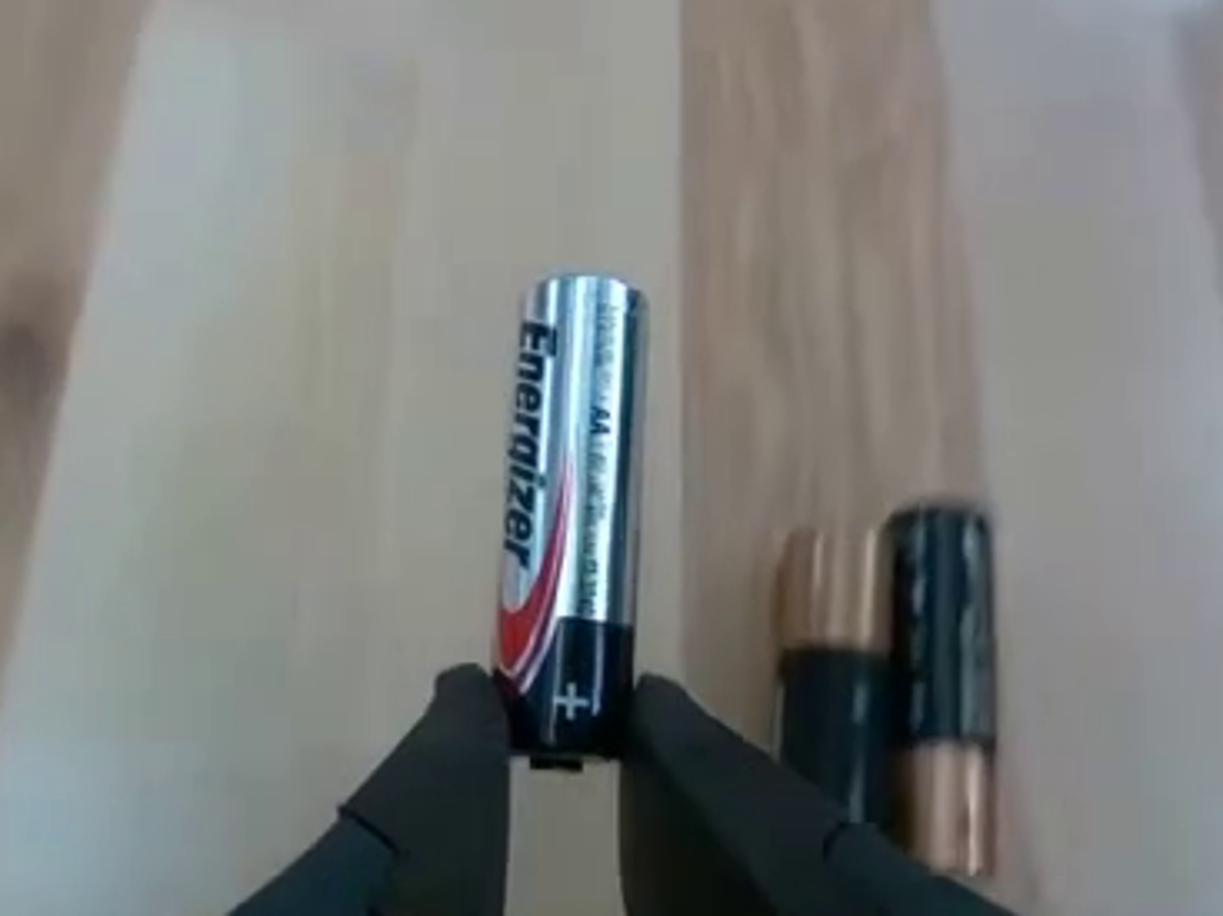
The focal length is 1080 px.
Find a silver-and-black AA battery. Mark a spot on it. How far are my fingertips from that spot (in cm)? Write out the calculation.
Where the fingertips would meet: pixel (561, 742), depth ~ 11.0 cm
Silver-and-black AA battery: pixel (564, 627), depth ~ 10.0 cm
Ahead = object depth - fingertip depth = 10.0 - 11.0 = -1.0 cm
Right of the fingertips ~ -0.1 cm
Down from the fingertips ~ -1.2 cm
Straight-line distance = sqrt(ahead**2 + right**2 + down**2) = sqrt((-1.0)**2 + (-0.1)**2 + (-1.2)**2) = 1.6 cm
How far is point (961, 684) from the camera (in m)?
0.132
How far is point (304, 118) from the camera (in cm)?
16.0
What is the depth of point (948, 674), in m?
0.132
